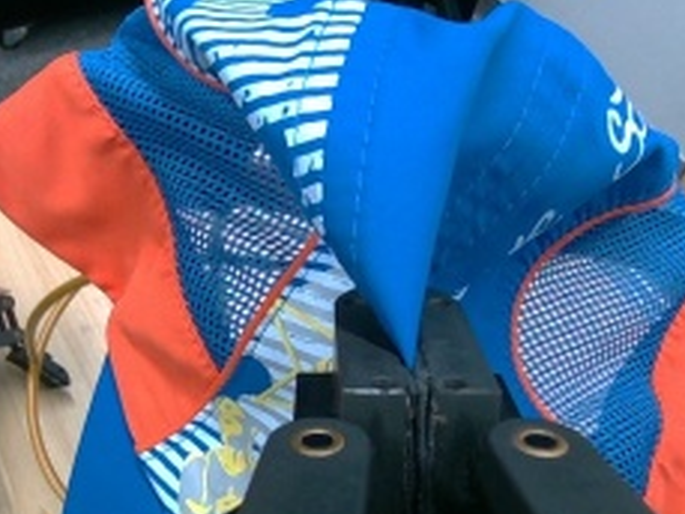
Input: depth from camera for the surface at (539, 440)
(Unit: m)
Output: It's about 0.071 meters away.
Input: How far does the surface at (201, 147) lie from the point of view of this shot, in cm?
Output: The depth is 12.6 centimeters.
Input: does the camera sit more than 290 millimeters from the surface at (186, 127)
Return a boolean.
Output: false
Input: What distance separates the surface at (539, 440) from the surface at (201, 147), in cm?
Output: Looks like 8.4 centimeters.
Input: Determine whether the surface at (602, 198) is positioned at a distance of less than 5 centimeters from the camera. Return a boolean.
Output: false
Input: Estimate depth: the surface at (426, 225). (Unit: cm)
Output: Approximately 9.4 centimeters.
